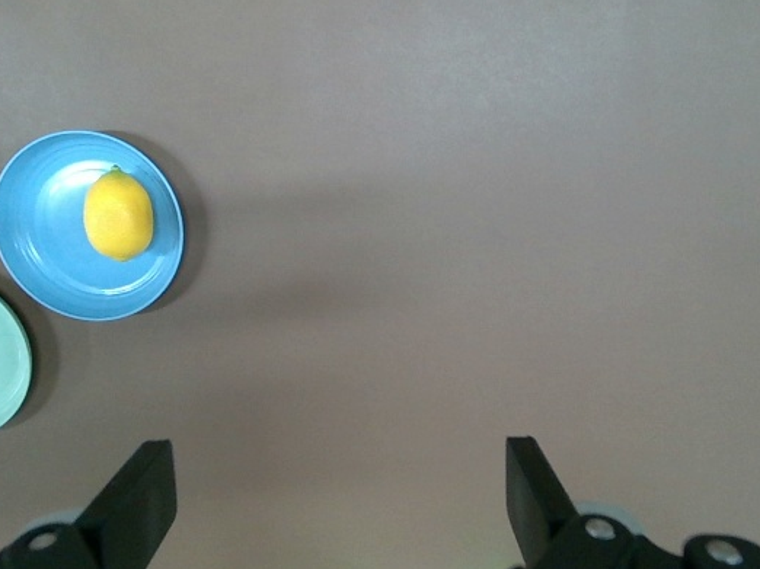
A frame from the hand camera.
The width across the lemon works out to 7.4 centimetres.
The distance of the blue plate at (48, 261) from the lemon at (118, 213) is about 13.9 centimetres.
